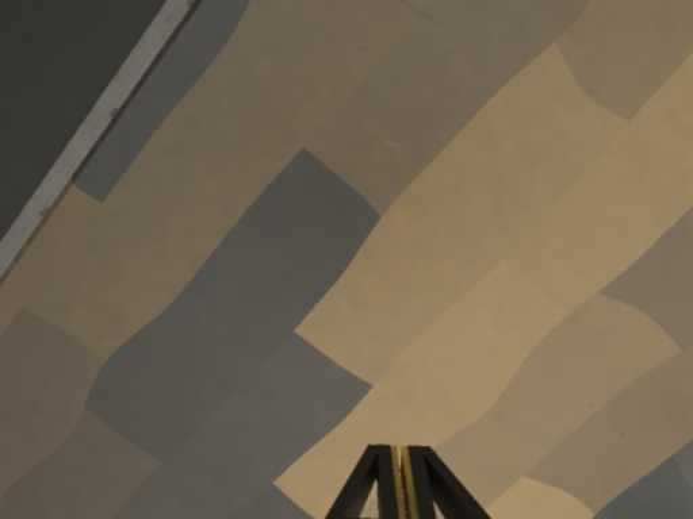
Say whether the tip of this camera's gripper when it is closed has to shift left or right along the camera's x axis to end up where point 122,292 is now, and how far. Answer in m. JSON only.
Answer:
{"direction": "left", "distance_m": 0.071}

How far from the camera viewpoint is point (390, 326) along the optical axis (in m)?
0.153

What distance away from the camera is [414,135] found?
0.138 meters

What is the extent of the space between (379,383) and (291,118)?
0.078 metres

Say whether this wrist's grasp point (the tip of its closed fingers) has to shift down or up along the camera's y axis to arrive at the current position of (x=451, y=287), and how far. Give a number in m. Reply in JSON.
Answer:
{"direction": "up", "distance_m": 0.029}

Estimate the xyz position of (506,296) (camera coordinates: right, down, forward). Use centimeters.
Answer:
(4.4, 1.0, 15.1)

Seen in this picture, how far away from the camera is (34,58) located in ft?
2.216

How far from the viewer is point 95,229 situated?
145 millimetres

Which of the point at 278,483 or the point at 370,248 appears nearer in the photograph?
the point at 370,248

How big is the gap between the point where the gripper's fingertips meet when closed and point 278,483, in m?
0.081

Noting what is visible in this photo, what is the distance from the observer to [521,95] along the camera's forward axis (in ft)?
0.444

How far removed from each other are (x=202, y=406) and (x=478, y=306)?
0.085 metres

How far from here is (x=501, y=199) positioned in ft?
0.469

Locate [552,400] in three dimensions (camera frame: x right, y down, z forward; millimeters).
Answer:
(61, 42, 160)

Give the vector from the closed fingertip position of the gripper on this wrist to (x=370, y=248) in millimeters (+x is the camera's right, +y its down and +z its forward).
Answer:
(-3, -40, 45)

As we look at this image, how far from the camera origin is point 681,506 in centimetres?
17.1

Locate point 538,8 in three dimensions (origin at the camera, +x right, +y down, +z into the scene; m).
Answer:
(0.045, -0.060, 0.130)

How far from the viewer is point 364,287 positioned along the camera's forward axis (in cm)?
15.0

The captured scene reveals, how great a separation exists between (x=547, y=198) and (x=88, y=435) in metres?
0.149

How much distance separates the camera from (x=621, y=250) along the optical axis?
0.147 meters

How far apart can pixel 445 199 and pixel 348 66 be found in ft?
0.136

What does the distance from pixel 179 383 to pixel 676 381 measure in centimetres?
14.4

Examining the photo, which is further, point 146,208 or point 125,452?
point 125,452

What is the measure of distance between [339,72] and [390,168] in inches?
1.06
